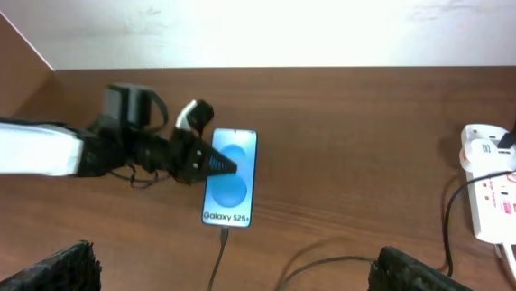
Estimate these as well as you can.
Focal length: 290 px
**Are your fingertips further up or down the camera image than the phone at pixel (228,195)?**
down

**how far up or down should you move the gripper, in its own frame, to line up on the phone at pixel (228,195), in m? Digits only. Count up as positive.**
-0.186

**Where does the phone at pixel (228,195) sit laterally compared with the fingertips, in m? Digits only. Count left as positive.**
0.016

